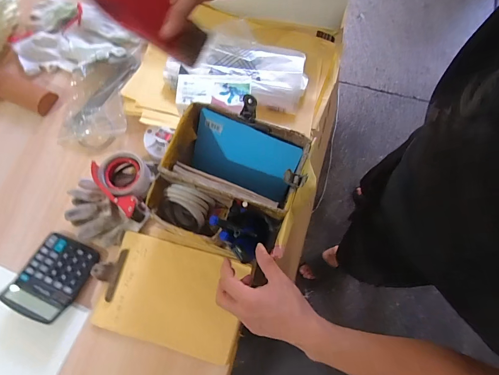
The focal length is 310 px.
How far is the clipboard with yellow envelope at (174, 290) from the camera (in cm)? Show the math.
Edge pixels: (101, 293), (237, 335)
True size ≈ 26.8 cm
Apparent size = √((237 - 101)² + (335 - 293)²) = 142 px
Distance from the camera = focal length · true size / apparent size = 310 · 26.8 / 142 = 58.5 cm
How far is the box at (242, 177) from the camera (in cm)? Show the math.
Edge pixels: (160, 166), (293, 207)
True size ≈ 24.7 cm
Apparent size = √((293 - 160)² + (207 - 166)²) = 139 px
Distance from the camera = focal length · true size / apparent size = 310 · 24.7 / 139 = 55.1 cm
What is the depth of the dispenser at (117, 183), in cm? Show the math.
Edge pixels: (91, 161), (143, 219)
True size ≈ 15.6 cm
Apparent size = √((143 - 91)² + (219 - 161)²) = 78 px
Distance from the camera = focal length · true size / apparent size = 310 · 15.6 / 78 = 62.0 cm
